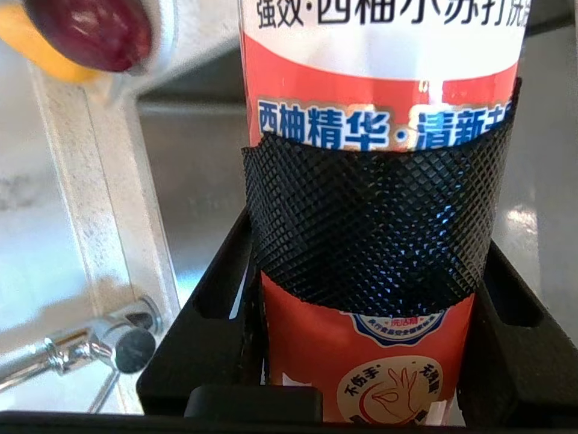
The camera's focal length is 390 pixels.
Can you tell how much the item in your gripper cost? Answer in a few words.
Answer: No, I can't tell its price.
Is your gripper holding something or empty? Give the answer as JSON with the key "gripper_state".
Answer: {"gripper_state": "holding something"}
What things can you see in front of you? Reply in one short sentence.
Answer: I can see a red and white bottle with a black mesh band around it, black gripper parts, a metal sink, a chrome faucet, and dark red and yellow objects in the corner.
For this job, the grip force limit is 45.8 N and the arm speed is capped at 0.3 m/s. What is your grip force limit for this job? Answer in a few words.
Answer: 45.8 N
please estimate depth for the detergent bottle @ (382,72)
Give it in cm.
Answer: The scene depth at the detergent bottle @ (382,72) is 6.4 centimetres.
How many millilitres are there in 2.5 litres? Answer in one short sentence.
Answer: There are 2500 millilitres in 2.5 litres.
